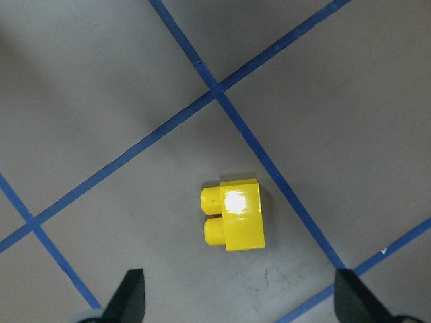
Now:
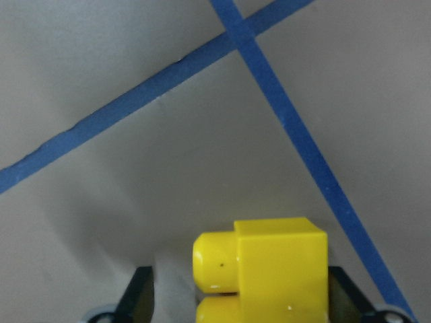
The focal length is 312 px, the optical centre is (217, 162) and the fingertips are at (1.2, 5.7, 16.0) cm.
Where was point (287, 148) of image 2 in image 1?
[244, 145]
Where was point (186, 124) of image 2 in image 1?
[193, 136]
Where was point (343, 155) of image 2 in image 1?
[273, 146]
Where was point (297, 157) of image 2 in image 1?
[249, 149]
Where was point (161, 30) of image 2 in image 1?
[178, 92]
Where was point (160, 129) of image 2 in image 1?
[181, 140]
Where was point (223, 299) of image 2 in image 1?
[216, 218]
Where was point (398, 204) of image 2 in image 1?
[303, 169]
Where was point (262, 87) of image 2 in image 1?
[229, 116]
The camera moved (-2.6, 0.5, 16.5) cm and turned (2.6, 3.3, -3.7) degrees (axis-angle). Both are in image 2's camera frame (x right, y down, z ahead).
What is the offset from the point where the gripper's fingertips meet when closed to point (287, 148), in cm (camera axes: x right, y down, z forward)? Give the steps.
Match in image 1: (244, 145)
Lens distortion: small
Without the rotation = (244, 145) rotated by (-2.6, -3.3, 3.7) degrees = (227, 160)
Disparity in x = 227 - 287 = -60 px
Pixels from centre = 227 - 217 = 10 px
Depth = (focal length * move right - pixels from centre * move ahead) / disparity = (312 * (-2.6) - 10 * 16.5) / (-60) = (-811.2 - 165) / (-60) = -976.2 / (-60) = 16.3 cm
Right of the camera = (x - centre x) * depth / focal length = (287 - 217) * 16.3 / 312 = 3.7 cm
Down from the camera = (y - centre y) * depth / focal length = (148 - 162) * 16.3 / 312 = -0.7 cm
From the fingertips = (right, down, depth) - fingertips = (3.7, -0.7, 16.3) - (1.2, 5.7, 16.0) = (2.5, -6.4, 0.3) cm
Would closing now pinch that exact spot? no
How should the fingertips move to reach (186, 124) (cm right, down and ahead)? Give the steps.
Match in image 1: (193, 136)
Lens distortion: small
Without the rotation = (193, 136) rotated by (-2.6, -3.3, 3.7) degrees = (176, 148)
Disparity in y = 148 - 124 = 24 px
Pixels from centre = 148 - 162 = -14 px
Depth = (focal length * move down - pixels from centre * move ahead) / disparity = (312 * 0.5 - (-14) * 16.5) / 24 = (156 - (-231)) / 24 = 387 / 24 = 16.1 cm
Right of the camera = (x - centre x) * depth / focal length = (186 - 217) * 16.1 / 312 = -1.6 cm
Down from the camera = (y - centre y) * depth / focal length = (124 - 162) * 16.1 / 312 = -2.0 cm
From the fingertips = (right, down, depth) - fingertips = (-1.6, -2.0, 16.1) - (1.2, 5.7, 16.0) = (-2.8, -7.7, 0.1) cm
Would closing now pinch that exact spot? no
